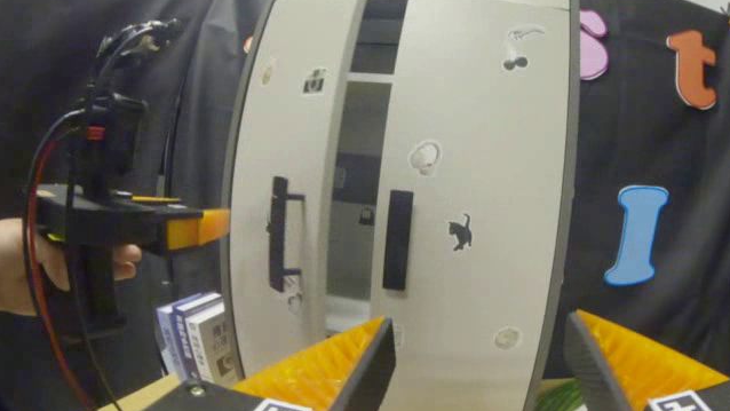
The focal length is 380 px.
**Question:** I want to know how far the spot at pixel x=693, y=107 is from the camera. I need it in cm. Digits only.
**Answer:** 66.8

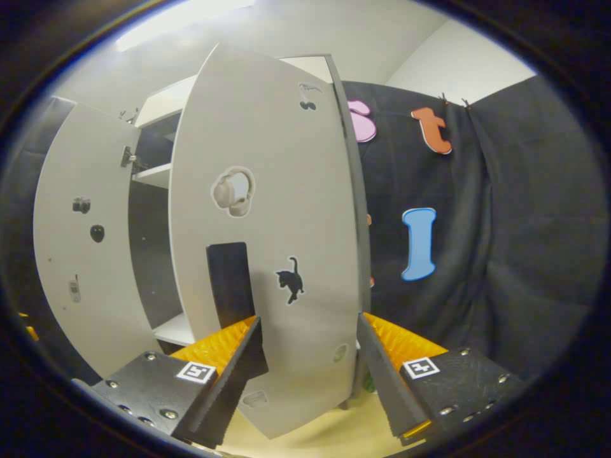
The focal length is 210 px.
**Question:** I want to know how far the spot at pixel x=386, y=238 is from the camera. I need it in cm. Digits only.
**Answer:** 69.9

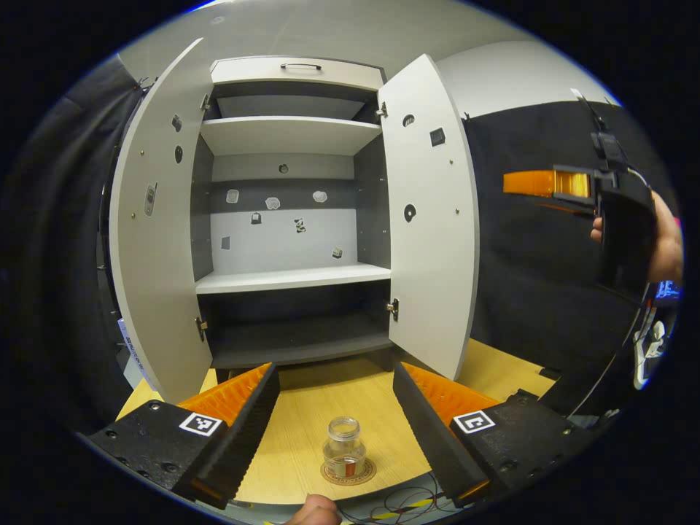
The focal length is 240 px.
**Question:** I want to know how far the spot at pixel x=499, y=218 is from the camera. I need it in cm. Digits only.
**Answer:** 101.3

